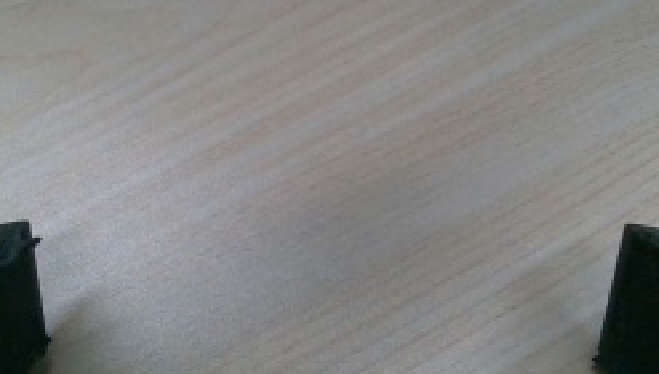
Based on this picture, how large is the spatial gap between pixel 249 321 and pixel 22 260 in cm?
3.9

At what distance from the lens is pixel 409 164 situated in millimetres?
116

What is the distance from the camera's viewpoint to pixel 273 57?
0.126 meters

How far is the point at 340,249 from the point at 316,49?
47 millimetres

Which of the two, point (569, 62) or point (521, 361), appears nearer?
point (521, 361)

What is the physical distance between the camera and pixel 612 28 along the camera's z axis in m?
0.139

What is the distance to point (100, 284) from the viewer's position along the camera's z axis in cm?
9.8

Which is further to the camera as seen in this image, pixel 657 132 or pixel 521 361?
pixel 657 132

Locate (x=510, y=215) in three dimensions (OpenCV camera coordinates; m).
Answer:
(0.034, 0.005, 0.113)

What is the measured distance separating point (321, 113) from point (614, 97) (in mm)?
62

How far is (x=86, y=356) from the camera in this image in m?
0.092

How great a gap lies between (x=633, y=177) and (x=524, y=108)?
0.025m

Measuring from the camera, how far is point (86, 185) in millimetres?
107

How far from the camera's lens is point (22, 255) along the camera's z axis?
7.5 cm

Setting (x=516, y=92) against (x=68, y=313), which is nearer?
(x=68, y=313)

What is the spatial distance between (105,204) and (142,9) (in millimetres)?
50

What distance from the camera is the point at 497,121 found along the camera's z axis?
123mm

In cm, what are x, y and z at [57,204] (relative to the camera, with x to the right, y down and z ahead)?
(-5.2, 0.3, 10.5)

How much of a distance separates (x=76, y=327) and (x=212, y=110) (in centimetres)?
5.0

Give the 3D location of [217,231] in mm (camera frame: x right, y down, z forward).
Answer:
(-21, 8, 106)

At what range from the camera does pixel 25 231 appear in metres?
0.079
